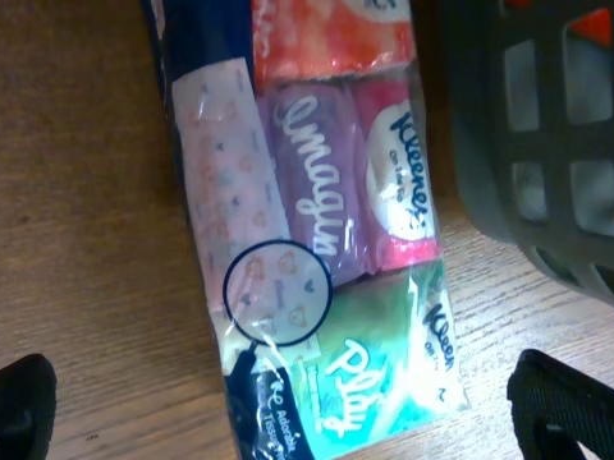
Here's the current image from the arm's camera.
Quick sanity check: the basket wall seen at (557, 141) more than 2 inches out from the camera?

Yes

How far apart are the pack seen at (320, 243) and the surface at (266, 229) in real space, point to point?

About 0.6 inches

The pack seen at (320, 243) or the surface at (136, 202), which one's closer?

The pack seen at (320, 243)

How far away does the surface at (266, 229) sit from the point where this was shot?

About 3.9 inches

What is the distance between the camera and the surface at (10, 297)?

About 5.3 inches

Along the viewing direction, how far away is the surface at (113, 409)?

About 5.9 inches

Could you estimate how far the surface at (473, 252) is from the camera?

About 7.6 inches

